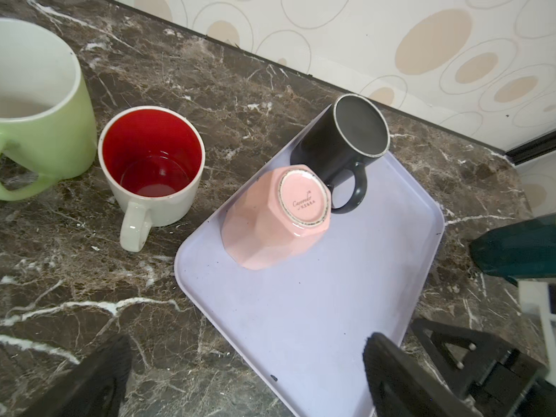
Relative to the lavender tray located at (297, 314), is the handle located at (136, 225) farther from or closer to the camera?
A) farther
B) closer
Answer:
B) closer
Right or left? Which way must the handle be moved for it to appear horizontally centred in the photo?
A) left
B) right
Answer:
B) right
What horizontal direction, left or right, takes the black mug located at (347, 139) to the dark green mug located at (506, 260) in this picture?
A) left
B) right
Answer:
B) right
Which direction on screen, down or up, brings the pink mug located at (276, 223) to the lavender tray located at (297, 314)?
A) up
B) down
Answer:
B) down
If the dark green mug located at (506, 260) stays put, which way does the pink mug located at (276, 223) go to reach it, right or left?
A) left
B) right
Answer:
B) right
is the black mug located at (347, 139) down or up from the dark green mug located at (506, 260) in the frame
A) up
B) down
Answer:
A) up
